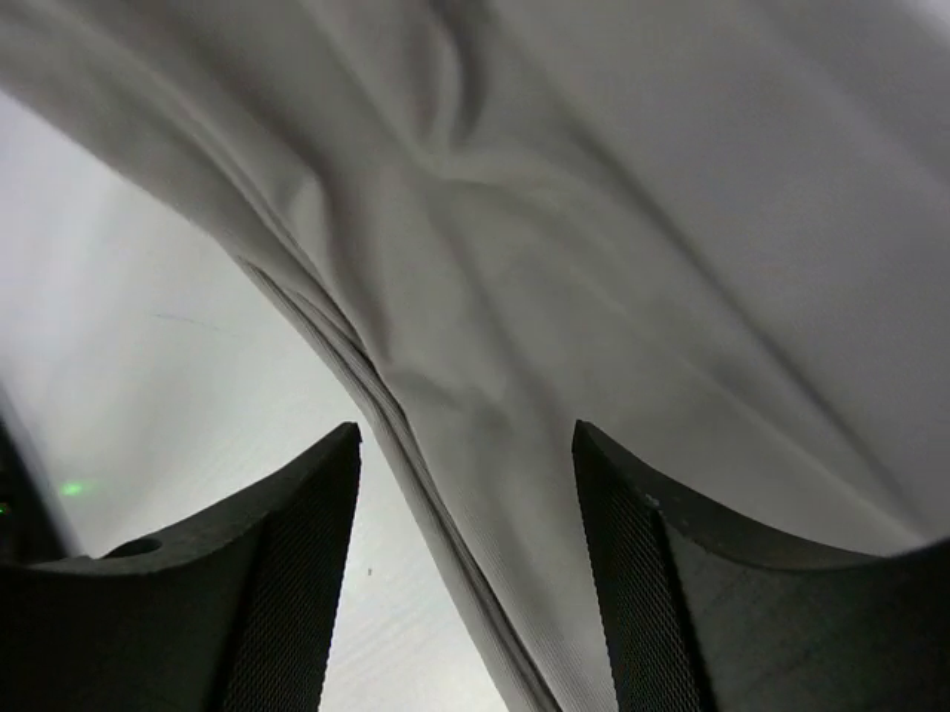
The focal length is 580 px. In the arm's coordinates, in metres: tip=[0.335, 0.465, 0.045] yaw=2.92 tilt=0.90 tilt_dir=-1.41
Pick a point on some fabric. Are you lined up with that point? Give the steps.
Fabric: at (655, 221)
Spot straight below the gripper: (507, 421)
Gap right in the image ≈ 0.043 m
Gap up in the image ≈ 0.056 m
Image right, in the arm's axes = (cos(yaw), sin(yaw)) = (cos(2.92), sin(2.92)) = (-0.976, 0.220)
Image up, in the arm's axes = (-sin(yaw), cos(yaw)) = (-0.220, -0.976)
Move = gap right * image right + gap up * image up = 0.043 * (-0.976, 0.220) + 0.056 * (-0.220, -0.976) = (-0.054, -0.045) m
Goal = tip + move = (0.335, 0.465) + (-0.054, -0.045) = (0.281, 0.420) m
Distance to move = sqrt((-0.054)^2 + (-0.045)^2) = 0.070 m
Lined up (within 0.02 m)? 0.070 >= 0.02, so no
